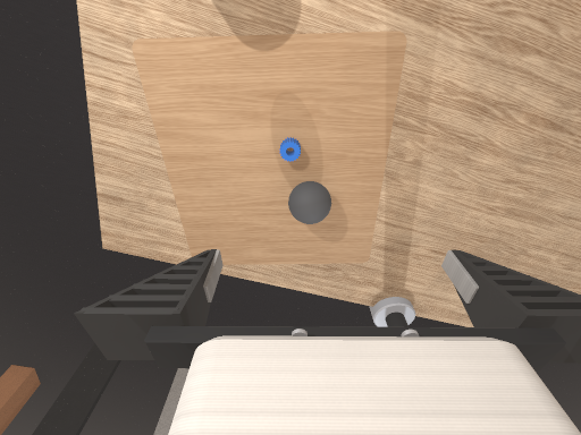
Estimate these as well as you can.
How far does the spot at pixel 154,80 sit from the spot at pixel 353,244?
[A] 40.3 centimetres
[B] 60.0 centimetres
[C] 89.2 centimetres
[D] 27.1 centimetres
[A]
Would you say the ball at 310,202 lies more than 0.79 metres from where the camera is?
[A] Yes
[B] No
[B]
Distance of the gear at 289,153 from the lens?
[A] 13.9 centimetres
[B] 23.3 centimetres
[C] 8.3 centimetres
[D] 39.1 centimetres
[D]
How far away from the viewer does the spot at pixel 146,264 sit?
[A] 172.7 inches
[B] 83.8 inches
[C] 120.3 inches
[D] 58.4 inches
[D]
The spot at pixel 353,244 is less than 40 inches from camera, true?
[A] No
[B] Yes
[B]
